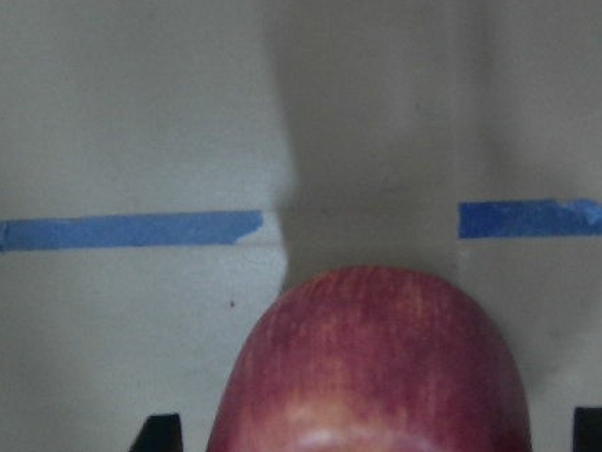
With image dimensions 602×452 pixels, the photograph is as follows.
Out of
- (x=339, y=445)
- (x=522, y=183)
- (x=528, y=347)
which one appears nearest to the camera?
(x=339, y=445)

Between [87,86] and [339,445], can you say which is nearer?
[339,445]

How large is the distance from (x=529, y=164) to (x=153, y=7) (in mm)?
94

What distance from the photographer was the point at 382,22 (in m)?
0.14

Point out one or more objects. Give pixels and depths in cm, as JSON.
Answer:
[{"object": "apple", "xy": [365, 400], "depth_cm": 12.4}]

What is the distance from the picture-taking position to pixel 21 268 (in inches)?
7.63

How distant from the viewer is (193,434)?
0.21 m

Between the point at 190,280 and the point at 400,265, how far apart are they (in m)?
0.06

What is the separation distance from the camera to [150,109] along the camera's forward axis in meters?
0.16

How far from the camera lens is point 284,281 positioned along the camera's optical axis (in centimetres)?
17.4

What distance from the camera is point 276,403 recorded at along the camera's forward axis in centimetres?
12.9

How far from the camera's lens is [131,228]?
6.98 inches

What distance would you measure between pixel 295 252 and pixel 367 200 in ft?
0.08

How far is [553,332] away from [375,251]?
50mm

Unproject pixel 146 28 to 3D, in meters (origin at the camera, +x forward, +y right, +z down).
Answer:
(0.150, -0.036, -0.047)

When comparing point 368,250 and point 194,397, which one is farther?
point 194,397

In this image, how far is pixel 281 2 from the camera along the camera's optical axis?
140mm

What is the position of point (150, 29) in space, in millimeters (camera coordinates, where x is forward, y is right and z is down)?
(150, -35, -46)
